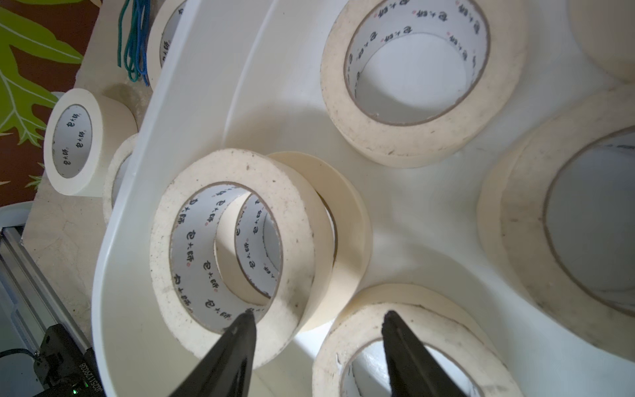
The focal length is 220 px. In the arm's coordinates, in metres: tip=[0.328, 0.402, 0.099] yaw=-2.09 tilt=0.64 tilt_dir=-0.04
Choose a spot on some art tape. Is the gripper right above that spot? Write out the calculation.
Art tape: pixel (233, 168)
Going straight down, the gripper lands at: (341, 292)
Offset right in the picture ≈ -0.054 m
Offset up in the picture ≈ 0.068 m
Picture right, in the arm's axes = (cos(yaw), sin(yaw)) = (cos(-2.09), sin(-2.09)) = (-0.496, -0.868)
Picture up, in the arm's axes = (-sin(yaw), cos(yaw)) = (0.868, -0.496)
Move = offset right * picture right + offset up * picture up = -0.054 * (-0.496, -0.868) + 0.068 * (0.868, -0.496) = (0.086, 0.013) m
Target = tip + move = (0.328, 0.402) + (0.086, 0.013) = (0.414, 0.415) m
Length of the move = sqrt(0.086^2 + 0.013^2) = 0.087 m
Lined up (within 0.02 m)? 0.087 >= 0.02, so no
